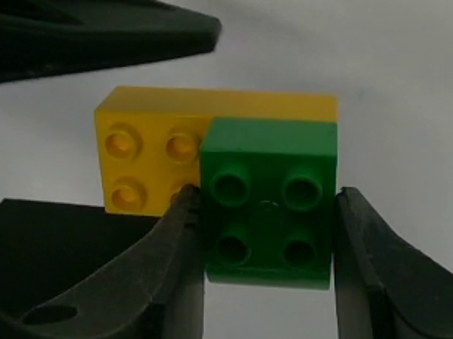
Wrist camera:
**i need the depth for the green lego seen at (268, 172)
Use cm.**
The depth is 13.3 cm.

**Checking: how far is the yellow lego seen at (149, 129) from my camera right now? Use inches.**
Maybe 5.9 in.

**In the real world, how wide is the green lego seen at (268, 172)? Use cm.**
Something like 2.9 cm.

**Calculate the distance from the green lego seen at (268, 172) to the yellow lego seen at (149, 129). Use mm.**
Best guess: 35 mm.

